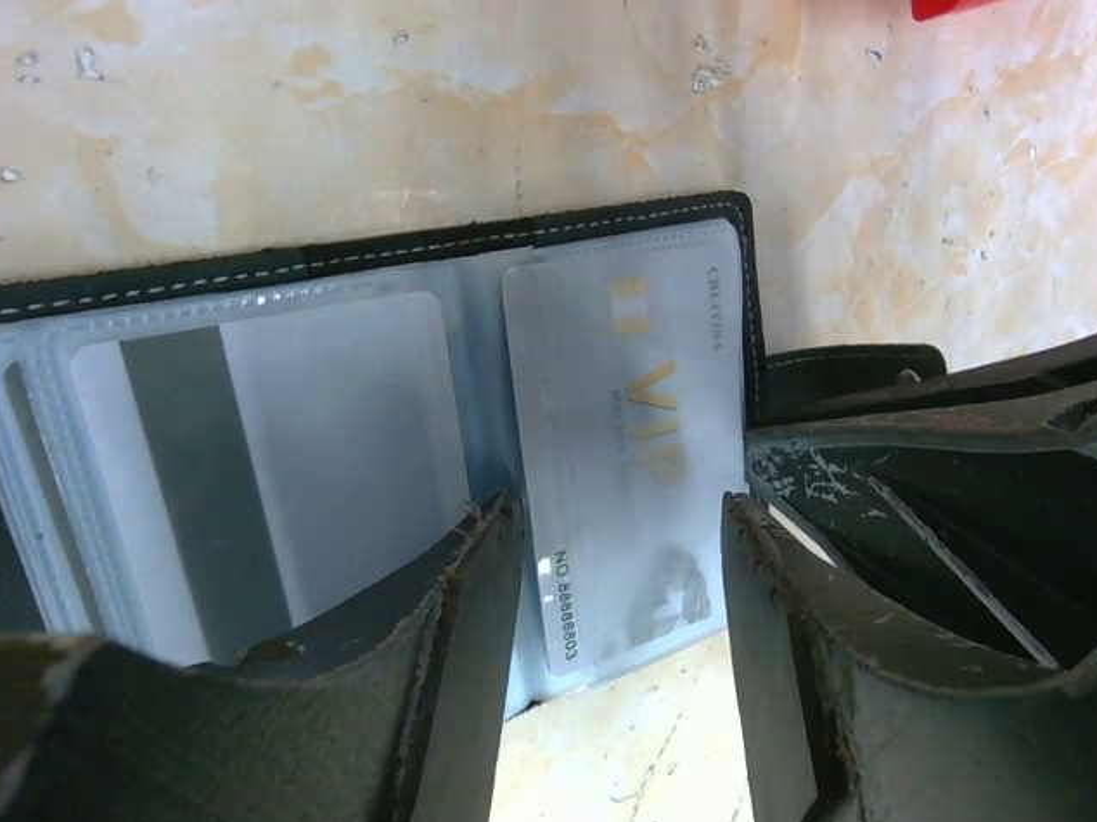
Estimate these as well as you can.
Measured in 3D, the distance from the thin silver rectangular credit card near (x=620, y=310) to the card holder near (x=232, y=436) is 7.5 cm.
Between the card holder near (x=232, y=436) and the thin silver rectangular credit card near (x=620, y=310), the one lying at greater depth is the thin silver rectangular credit card.
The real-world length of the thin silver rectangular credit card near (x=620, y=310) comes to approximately 9.6 cm.
